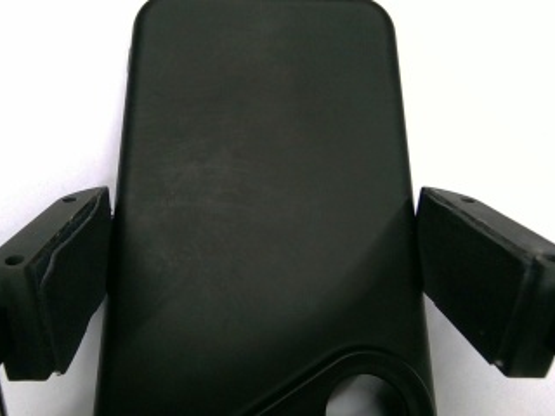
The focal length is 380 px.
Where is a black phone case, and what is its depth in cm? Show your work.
Pixel: (266, 285)
Endpoints: (116, 206), (411, 208)
Size in pixels = √((411 - 116)² + (208 - 206)²) = 295 px
Real size ≈ 7.0 cm
Depth = focal length × real size / size in pixels = 380 × 7.0 / 295 = 9.0 cm
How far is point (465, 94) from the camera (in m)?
0.118
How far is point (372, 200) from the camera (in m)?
0.090
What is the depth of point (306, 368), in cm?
8.0
